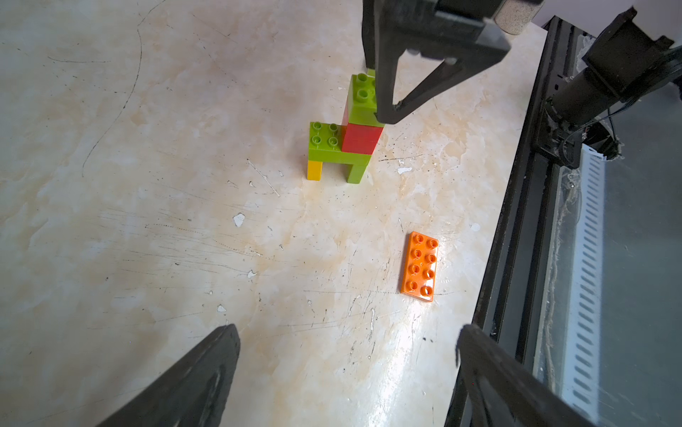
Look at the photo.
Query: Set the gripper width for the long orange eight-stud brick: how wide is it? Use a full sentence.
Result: Edge to edge, the long orange eight-stud brick spans 1.4 inches.
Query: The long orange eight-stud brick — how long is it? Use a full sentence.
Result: The longest visible dimension of the long orange eight-stud brick is 2.5 inches.
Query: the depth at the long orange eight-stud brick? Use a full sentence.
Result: The picture puts the long orange eight-stud brick at a depth of 9.9 inches.
